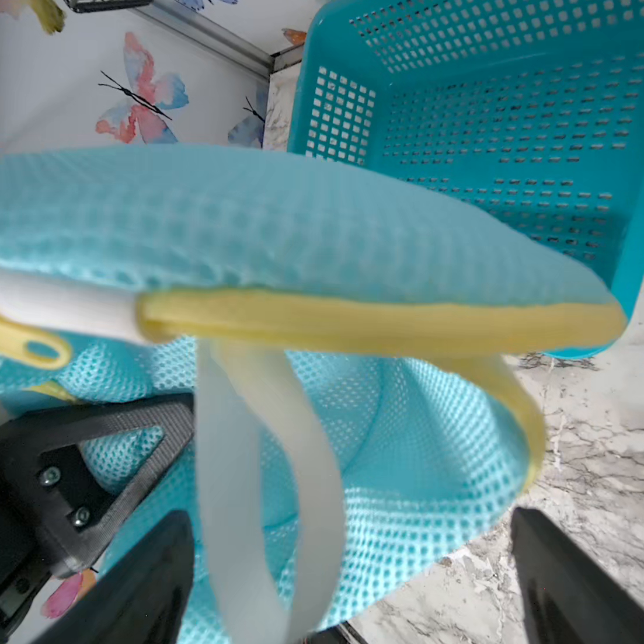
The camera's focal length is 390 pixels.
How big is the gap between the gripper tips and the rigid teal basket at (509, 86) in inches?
~15.9 inches
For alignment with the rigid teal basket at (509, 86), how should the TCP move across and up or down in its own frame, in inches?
right: 6.0 inches, up: 4.0 inches
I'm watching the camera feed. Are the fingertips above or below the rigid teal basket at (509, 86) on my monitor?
below
